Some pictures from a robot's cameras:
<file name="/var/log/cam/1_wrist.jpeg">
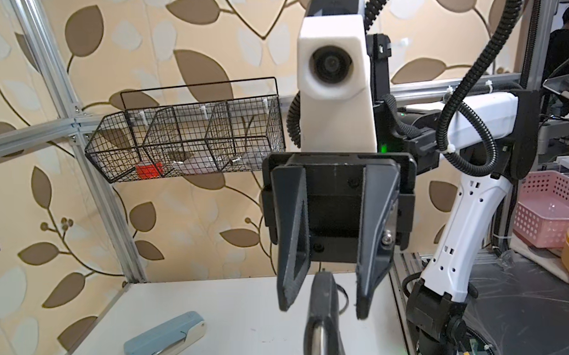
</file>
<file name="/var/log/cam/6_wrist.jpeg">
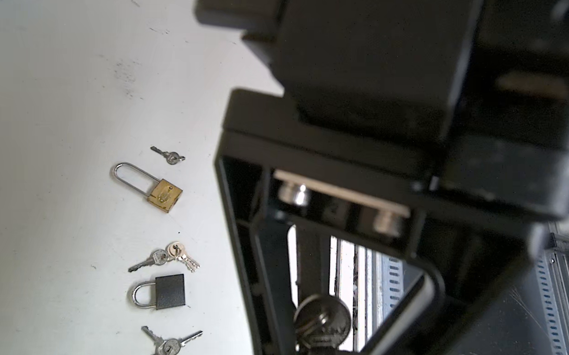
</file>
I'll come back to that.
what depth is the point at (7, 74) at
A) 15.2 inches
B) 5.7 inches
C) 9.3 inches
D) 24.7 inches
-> A
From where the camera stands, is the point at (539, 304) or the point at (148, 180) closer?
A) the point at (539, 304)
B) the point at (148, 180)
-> B
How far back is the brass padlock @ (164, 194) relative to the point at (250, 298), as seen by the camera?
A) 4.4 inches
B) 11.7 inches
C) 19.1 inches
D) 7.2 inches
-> B
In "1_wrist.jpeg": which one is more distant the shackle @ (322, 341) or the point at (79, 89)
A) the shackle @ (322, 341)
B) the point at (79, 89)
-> B
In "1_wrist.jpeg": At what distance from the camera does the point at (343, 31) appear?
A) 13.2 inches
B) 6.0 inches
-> B
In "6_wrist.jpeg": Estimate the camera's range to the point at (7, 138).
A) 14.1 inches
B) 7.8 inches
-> A
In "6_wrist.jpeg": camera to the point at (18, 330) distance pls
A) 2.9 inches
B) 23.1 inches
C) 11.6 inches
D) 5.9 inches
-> C
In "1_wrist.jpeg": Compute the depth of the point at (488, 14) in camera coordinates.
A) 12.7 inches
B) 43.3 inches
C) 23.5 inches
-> C
